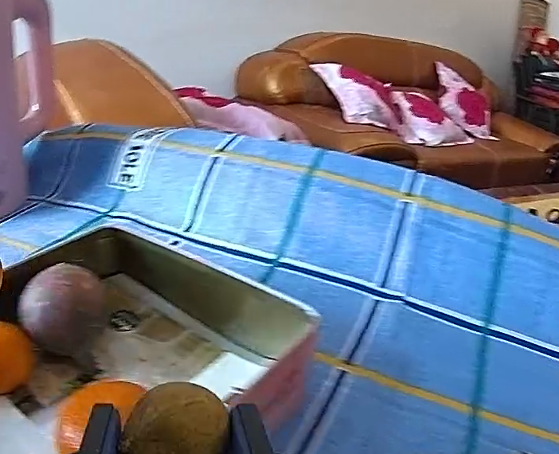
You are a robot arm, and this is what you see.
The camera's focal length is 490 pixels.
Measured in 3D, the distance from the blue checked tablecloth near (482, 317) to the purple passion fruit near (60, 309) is 27 centimeters.
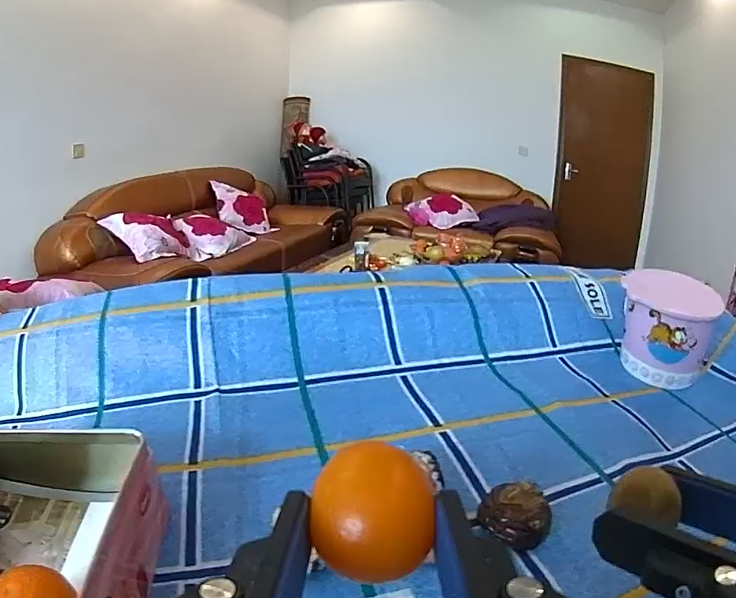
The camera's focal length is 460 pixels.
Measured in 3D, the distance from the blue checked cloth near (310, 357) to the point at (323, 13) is 476 centimeters.
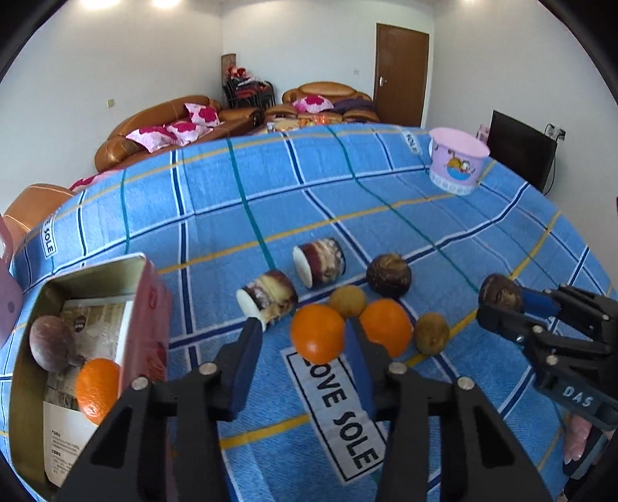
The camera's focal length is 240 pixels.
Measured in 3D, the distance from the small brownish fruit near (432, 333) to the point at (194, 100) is 344 centimeters.
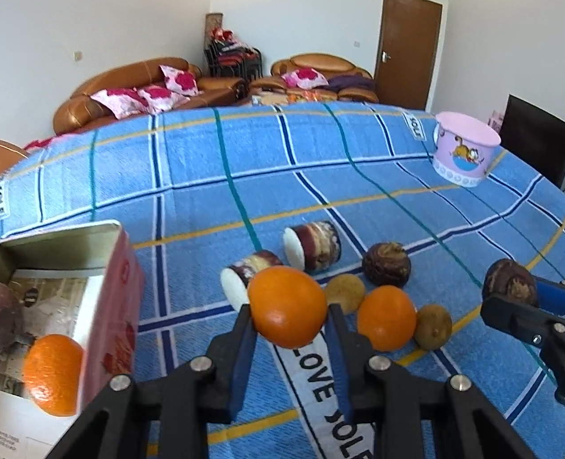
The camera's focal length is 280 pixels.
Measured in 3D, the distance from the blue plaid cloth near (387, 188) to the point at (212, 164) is 20 centimeters.
